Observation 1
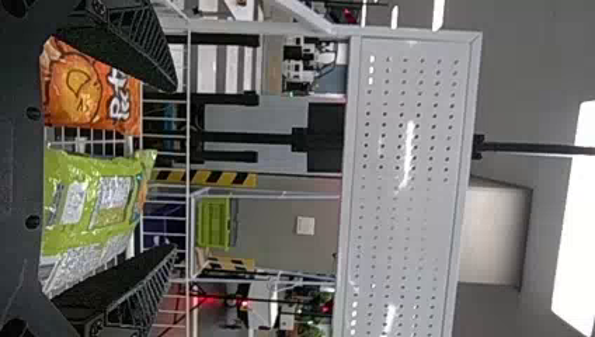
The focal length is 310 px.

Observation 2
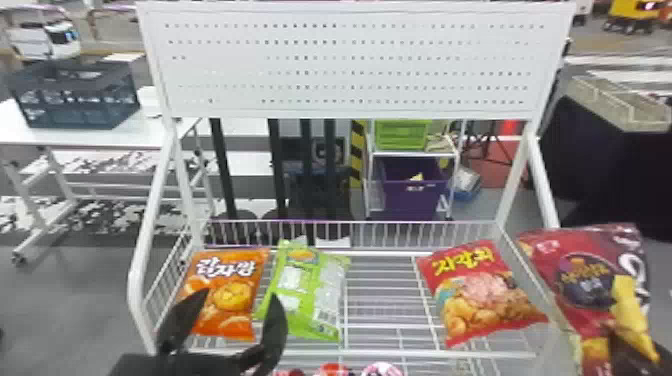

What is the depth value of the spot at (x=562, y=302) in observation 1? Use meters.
Around 1.659 meters.
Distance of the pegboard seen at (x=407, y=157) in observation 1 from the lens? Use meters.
Around 0.458 meters.
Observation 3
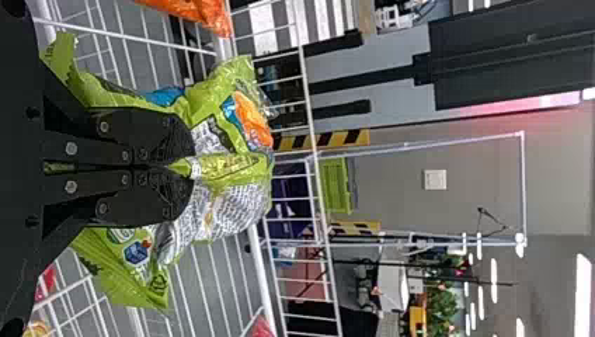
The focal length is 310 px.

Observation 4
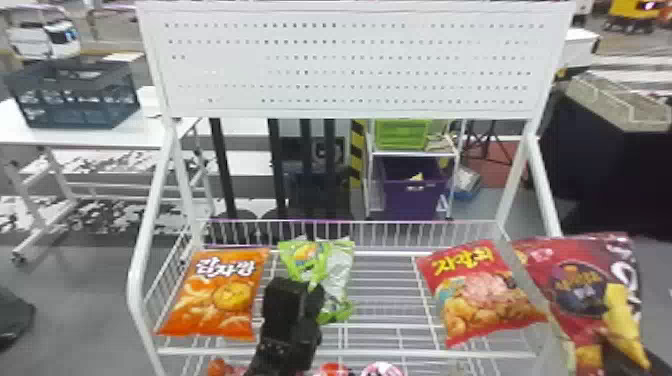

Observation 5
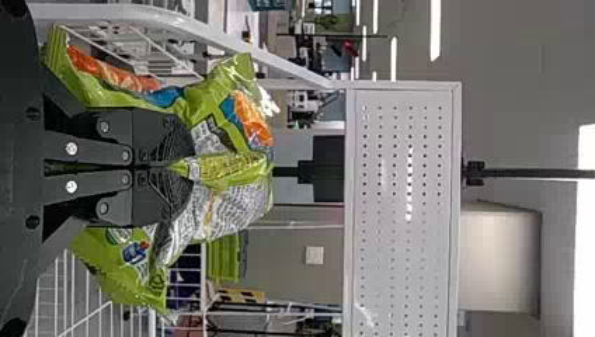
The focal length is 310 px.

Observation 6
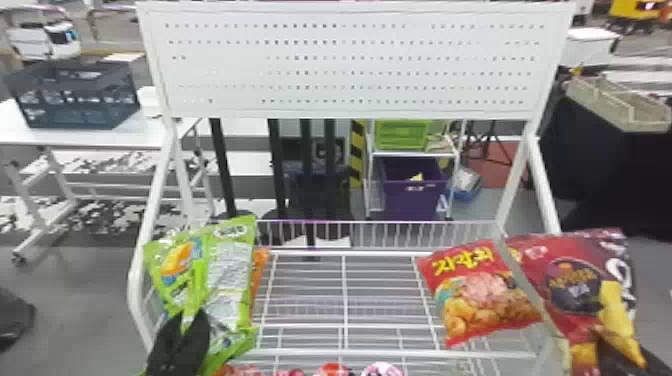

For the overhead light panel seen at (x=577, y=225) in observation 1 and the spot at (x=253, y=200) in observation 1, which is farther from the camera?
The spot at (x=253, y=200) in observation 1.
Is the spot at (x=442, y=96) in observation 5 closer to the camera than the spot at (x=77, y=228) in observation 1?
No.
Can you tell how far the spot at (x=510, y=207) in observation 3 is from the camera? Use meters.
Around 1.757 meters.
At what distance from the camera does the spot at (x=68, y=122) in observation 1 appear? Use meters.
Around 0.295 meters.
